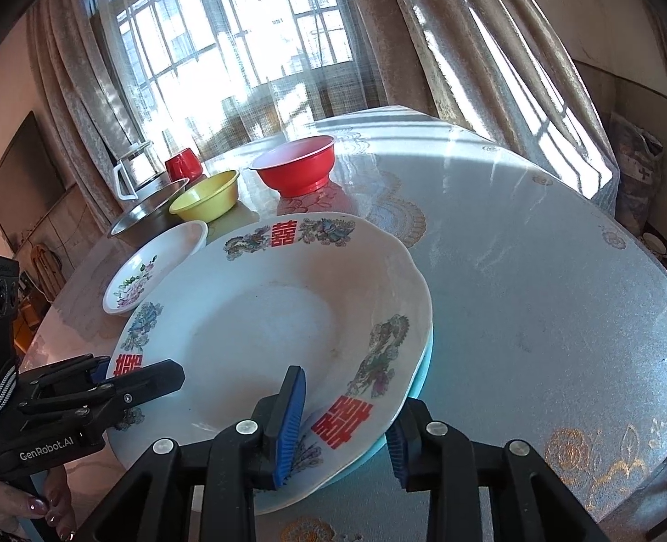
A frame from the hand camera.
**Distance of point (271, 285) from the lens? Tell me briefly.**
Seen from the camera, point (271, 285) lies at a depth of 0.197 m.

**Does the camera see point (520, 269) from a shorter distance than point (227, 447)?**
No.

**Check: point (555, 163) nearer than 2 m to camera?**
Yes.

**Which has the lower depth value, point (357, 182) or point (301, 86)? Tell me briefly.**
The nearer to the camera, of point (357, 182) and point (301, 86), is point (357, 182).

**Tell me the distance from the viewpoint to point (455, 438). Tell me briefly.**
Along the camera's viewing axis, point (455, 438) is 0.065 m out.

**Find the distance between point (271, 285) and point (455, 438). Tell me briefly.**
As the crow flies, point (271, 285) to point (455, 438) is 0.158 m.

